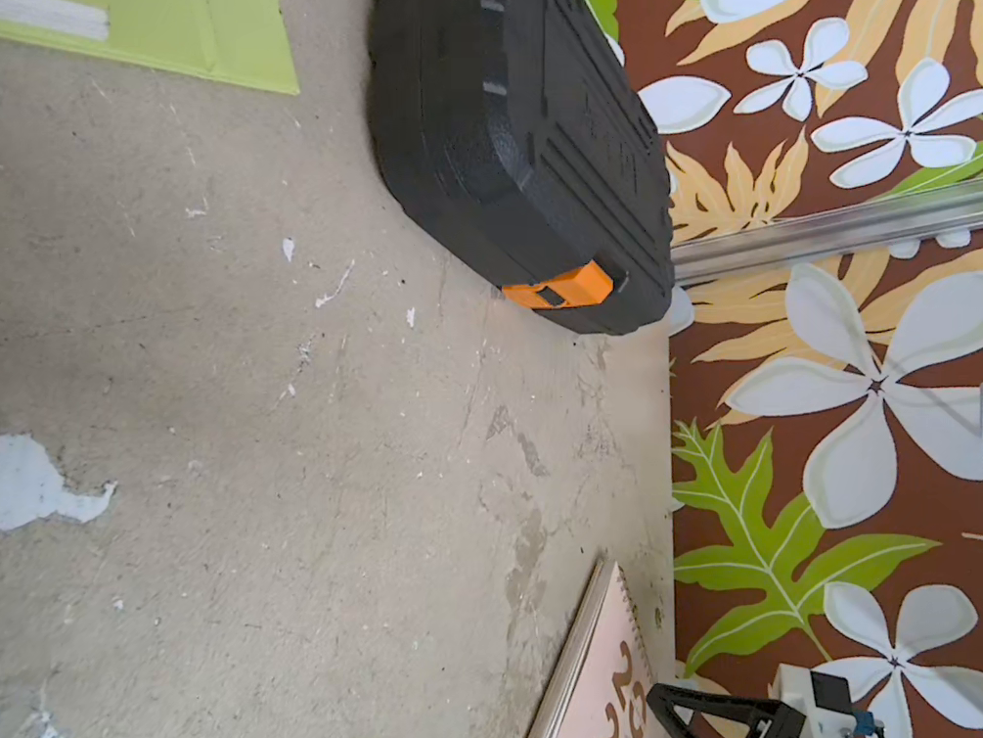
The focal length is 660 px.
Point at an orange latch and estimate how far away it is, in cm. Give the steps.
Pixel: (575, 290)
Endpoints: (520, 304), (610, 278)
Apparent size = sqrt((610 - 520)**2 + (304 - 278)**2) = 94 px
True size ~ 5.1 cm
Distance from the camera = focal length * true size / apparent size = 660 * 5.1 / 94 = 35.8 cm
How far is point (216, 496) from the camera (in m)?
0.200
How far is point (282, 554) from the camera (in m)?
0.219
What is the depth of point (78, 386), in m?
0.168
